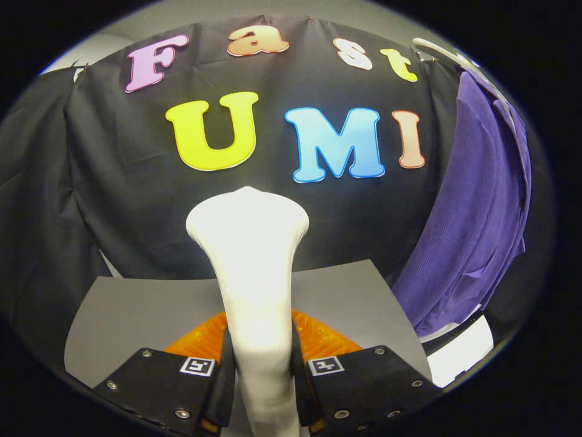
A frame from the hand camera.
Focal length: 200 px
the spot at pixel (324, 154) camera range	646 mm.
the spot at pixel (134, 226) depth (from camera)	549 mm.
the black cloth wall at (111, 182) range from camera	463 mm.
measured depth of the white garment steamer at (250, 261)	107 mm.
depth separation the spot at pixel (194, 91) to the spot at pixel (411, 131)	210 mm.
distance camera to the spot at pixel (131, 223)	541 mm.
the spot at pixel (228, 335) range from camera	92 mm.
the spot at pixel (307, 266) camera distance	813 mm.
